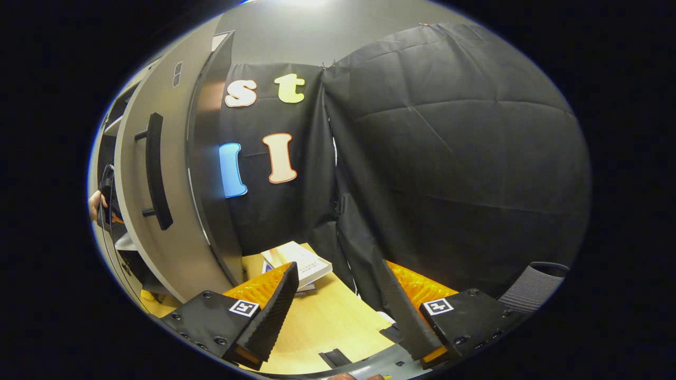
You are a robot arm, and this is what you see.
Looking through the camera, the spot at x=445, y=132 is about 408mm away.
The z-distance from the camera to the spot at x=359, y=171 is 839mm.
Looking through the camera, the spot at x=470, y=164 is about 374mm away.
